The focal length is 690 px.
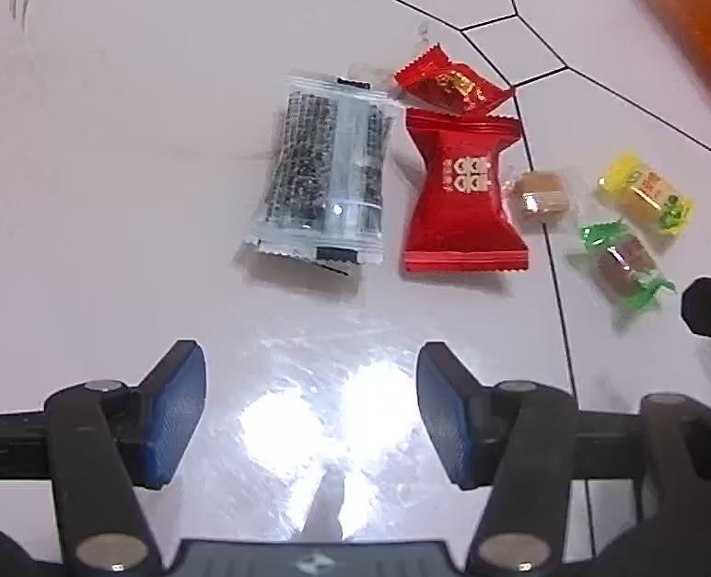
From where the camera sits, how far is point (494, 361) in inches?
10.22

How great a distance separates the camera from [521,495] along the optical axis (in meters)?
0.075

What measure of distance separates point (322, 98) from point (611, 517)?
202 millimetres

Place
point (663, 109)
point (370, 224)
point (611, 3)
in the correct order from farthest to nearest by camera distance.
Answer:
point (611, 3) → point (663, 109) → point (370, 224)

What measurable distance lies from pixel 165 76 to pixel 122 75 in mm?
20

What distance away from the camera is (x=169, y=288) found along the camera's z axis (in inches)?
9.73

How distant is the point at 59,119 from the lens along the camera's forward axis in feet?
0.890

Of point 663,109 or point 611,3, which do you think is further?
point 611,3

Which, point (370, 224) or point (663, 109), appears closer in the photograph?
point (370, 224)

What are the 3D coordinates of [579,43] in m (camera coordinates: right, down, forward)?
(0.132, -0.138, 0.365)

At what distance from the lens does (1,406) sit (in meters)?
0.213

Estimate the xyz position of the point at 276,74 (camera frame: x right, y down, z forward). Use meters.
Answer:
(-0.036, -0.099, 0.306)

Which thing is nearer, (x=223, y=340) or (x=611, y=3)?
(x=223, y=340)

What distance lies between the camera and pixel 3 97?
0.888 feet

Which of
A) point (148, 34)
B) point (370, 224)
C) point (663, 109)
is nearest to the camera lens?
point (370, 224)

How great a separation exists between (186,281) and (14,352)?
0.070 m

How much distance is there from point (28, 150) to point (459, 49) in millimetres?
219

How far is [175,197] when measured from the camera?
265mm

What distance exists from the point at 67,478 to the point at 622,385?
0.780 ft

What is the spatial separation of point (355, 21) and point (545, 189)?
5.27 inches

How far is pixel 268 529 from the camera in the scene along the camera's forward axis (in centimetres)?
21.5

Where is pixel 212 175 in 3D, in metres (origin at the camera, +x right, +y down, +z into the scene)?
(-0.058, -0.046, 0.273)

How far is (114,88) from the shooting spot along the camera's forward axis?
284 mm
